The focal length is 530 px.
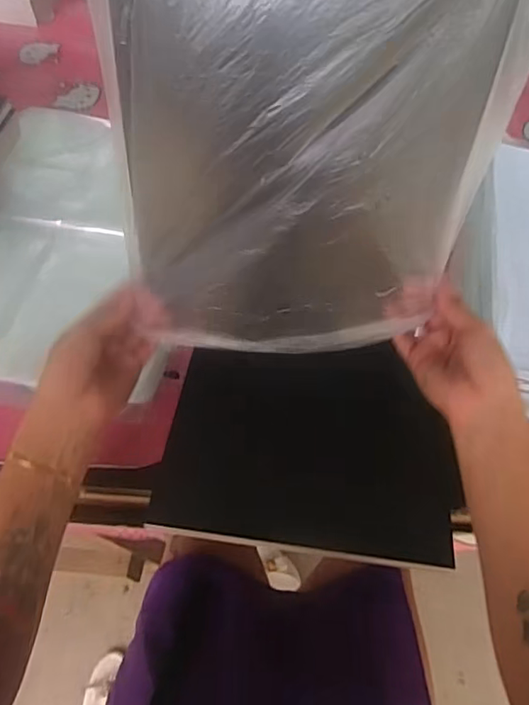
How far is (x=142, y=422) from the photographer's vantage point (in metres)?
0.521

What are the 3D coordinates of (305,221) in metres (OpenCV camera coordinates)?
(0.030, -0.097, 0.374)

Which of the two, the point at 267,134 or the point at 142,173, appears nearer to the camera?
the point at 267,134

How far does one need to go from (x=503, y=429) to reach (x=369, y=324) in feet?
0.430

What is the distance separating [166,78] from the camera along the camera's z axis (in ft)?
1.062

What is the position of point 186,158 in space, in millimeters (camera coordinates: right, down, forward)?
(-54, -137, 358)

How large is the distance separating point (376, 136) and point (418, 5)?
0.081 metres

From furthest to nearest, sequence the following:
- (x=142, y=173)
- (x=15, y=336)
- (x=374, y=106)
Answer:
(x=15, y=336), (x=142, y=173), (x=374, y=106)

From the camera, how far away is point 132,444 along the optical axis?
51.1 cm

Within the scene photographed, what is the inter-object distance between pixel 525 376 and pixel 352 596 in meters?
0.308

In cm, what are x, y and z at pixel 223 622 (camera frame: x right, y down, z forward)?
(-4.1, 27.0, 59.9)

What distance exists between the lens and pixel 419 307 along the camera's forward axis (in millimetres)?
458

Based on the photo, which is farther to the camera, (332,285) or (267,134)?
(332,285)

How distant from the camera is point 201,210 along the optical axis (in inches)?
15.12

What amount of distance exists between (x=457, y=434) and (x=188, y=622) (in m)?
0.355

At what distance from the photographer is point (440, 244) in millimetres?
415

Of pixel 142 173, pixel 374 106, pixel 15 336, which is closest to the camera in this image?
pixel 374 106

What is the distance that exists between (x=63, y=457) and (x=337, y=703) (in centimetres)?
34.4

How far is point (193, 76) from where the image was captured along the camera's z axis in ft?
1.042

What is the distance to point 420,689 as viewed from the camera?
58.6 cm

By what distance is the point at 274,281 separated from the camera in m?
0.415

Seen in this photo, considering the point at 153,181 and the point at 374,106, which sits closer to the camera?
the point at 374,106

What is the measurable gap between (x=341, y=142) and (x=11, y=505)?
33.7 centimetres
